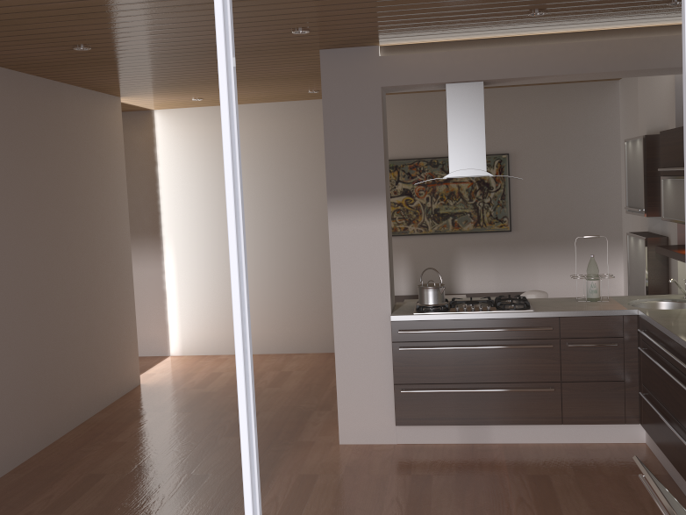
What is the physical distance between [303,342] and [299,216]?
1.37 m

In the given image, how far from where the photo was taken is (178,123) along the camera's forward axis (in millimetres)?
8364

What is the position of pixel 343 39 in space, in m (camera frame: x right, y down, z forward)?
(0.00, -1.36, 4.83)

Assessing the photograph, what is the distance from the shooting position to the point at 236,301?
6.14 feet

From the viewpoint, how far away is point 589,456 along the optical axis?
496 cm

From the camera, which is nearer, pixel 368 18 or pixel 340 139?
pixel 368 18

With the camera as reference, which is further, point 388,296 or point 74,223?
point 74,223

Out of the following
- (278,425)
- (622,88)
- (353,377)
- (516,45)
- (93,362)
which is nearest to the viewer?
(516,45)

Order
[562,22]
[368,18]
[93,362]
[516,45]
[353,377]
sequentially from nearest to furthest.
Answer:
[368,18] → [562,22] → [516,45] → [353,377] → [93,362]

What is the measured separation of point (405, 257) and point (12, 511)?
4697 mm

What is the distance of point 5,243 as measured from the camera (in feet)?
17.2

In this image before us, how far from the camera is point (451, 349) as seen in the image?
5181 mm

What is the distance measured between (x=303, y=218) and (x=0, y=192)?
3.61 m

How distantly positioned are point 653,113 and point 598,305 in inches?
69.0

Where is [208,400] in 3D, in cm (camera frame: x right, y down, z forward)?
(-116, 123, 672)

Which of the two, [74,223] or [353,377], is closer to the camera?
[353,377]

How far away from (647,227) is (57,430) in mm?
4865

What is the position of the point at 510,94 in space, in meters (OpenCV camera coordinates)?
(1.70, -1.66, 7.88)

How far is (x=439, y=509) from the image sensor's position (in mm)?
4280

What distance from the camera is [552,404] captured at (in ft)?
16.8

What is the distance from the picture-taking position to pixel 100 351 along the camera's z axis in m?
6.60

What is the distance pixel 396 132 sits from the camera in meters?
8.07

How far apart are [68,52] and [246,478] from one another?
3738 mm
